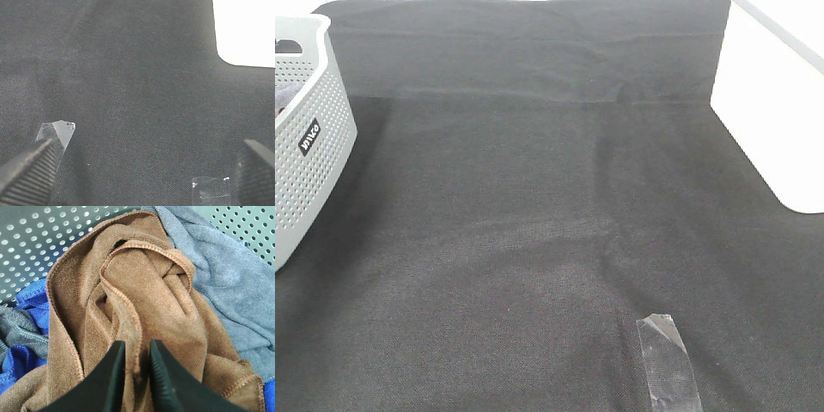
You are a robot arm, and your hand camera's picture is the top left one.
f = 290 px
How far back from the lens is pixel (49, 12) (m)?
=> approx. 0.58m
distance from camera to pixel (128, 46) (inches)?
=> approx. 20in
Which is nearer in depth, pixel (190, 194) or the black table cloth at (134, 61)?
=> pixel (190, 194)
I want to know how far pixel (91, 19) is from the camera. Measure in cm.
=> approx. 56cm
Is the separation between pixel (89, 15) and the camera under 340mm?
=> nope
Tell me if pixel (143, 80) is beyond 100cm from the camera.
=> nope
